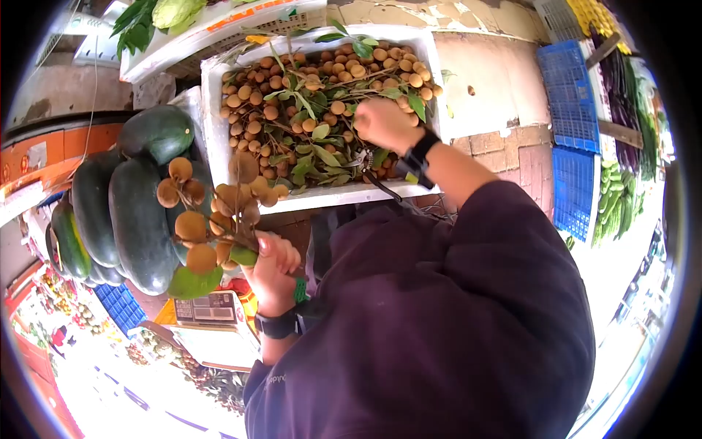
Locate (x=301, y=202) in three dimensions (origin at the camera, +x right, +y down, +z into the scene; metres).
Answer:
(-0.069, -0.030, 0.442)

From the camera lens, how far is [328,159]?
45.8cm

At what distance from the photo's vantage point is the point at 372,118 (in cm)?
30.0

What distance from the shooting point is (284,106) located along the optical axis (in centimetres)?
45.0

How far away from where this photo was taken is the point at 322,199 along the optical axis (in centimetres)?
44.4

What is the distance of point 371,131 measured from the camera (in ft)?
1.013

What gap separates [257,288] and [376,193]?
1.010 feet

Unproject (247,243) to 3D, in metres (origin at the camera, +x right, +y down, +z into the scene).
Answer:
(-0.085, 0.024, 0.202)

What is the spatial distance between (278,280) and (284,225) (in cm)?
83.6

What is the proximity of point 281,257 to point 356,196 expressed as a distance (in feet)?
0.833

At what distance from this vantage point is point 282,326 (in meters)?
0.242

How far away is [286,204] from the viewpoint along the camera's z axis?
0.444 meters

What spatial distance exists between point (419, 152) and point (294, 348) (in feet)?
0.892

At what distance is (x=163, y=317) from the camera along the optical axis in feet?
3.260

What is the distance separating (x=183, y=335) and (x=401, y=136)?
84.6cm

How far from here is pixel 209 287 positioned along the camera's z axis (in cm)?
16.4

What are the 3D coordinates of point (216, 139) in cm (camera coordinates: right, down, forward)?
(-26.1, -16.9, 41.6)
